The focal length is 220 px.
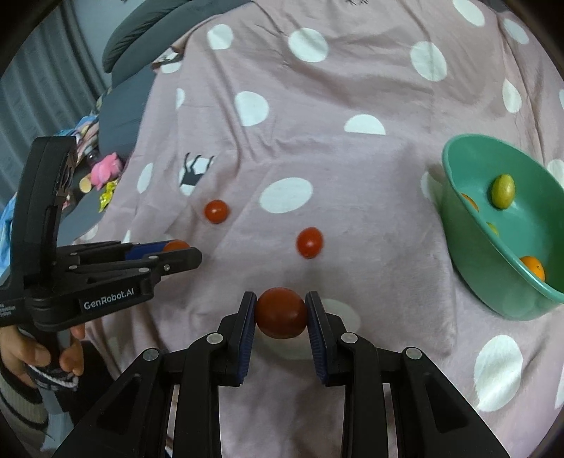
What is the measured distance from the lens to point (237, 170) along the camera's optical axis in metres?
0.327

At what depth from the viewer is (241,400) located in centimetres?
12.1

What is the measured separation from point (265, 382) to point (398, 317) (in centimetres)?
10.2

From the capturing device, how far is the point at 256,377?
128mm

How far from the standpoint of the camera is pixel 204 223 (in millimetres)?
270

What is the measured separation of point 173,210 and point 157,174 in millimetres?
111

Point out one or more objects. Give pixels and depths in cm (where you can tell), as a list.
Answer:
- orange fruit (533, 267)
- green bowl (458, 169): 16.8 cm
- green fruit (502, 192)
- blanket (352, 88): 27.1 cm

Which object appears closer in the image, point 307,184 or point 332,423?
point 332,423

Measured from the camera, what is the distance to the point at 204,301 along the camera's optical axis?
0.170 meters

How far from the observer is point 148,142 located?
0.399m

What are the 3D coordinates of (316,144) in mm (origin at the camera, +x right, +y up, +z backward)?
(51, 141, -293)

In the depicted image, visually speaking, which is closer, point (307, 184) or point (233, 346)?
point (233, 346)

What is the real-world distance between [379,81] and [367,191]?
20.2cm

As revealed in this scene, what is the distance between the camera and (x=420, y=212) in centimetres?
16.8

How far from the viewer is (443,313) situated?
10.6 cm

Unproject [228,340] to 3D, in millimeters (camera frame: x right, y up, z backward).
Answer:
(-21, -40, -79)

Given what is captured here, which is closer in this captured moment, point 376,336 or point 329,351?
point 329,351

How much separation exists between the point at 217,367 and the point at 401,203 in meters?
0.210
